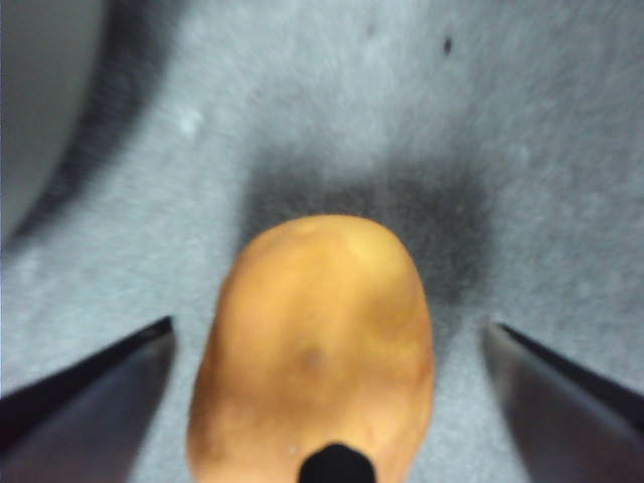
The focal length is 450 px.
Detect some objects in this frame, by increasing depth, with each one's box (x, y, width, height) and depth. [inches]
- orange plush toy: [187, 215, 248, 268], 4.0 in
- gray bowl: [1, 0, 106, 242], 4.6 in

